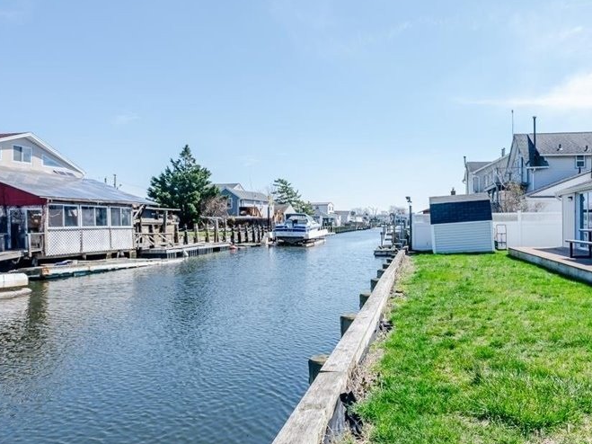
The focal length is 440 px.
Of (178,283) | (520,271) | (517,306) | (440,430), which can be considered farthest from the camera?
(178,283)

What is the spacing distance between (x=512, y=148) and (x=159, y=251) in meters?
30.1

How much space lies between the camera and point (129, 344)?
10.4m

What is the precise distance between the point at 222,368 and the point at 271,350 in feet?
3.87

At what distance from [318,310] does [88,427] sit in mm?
6885

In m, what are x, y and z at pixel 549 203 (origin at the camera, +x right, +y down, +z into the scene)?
(15.78, -1.14, 24.79)

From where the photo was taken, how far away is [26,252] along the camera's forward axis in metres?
22.5

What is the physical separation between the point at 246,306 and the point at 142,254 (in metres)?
17.0

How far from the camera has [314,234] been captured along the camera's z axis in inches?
1810

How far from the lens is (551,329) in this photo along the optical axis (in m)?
5.40

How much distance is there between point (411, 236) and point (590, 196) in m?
8.45

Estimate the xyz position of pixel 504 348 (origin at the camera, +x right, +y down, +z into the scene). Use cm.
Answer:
(253, 154, 493)

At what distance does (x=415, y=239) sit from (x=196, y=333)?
12684mm

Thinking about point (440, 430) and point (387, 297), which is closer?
point (440, 430)

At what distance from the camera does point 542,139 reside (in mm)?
35259

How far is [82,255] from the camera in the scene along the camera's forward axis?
25177 millimetres

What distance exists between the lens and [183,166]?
47.0 meters

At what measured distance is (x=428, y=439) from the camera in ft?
10.1

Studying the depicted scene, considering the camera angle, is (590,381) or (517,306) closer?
(590,381)

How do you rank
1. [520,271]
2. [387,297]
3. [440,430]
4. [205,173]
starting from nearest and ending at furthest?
[440,430], [387,297], [520,271], [205,173]

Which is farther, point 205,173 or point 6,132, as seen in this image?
point 205,173

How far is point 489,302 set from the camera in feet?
24.5

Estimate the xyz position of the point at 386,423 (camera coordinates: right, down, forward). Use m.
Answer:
(0.76, 1.63, 3.47)
